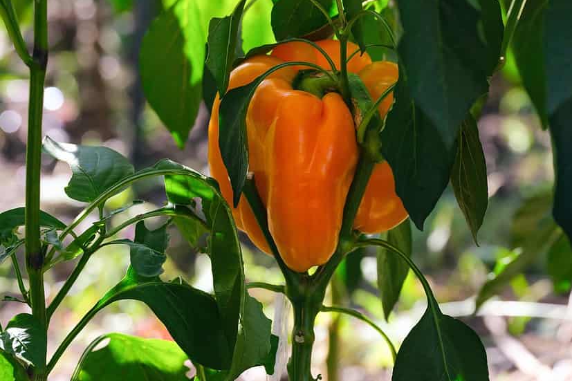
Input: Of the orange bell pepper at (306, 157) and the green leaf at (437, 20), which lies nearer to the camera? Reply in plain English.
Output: Of the orange bell pepper at (306, 157) and the green leaf at (437, 20), the camera is closer to the green leaf.
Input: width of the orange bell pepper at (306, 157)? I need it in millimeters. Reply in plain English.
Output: The width of the orange bell pepper at (306, 157) is 83 mm.
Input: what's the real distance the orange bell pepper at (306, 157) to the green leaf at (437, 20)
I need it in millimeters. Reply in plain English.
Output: Going straight from the orange bell pepper at (306, 157) to the green leaf at (437, 20) covers 161 mm.
